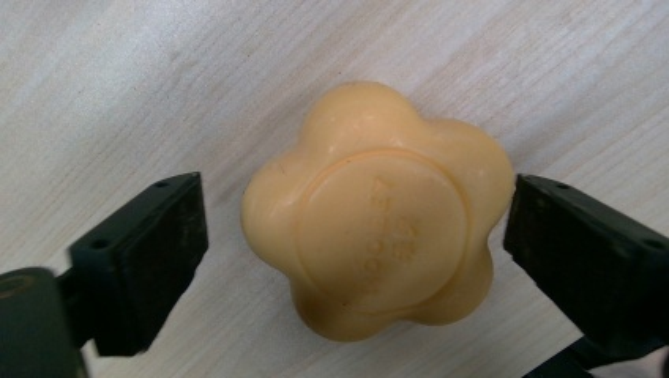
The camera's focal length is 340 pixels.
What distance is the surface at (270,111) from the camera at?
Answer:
10.4 cm
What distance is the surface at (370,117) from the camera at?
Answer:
7.2 cm
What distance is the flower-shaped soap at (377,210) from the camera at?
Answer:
7.3 cm
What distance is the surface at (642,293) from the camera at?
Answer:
6.2 cm
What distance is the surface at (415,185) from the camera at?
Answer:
7.2 cm
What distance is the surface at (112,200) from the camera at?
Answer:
11.2 cm
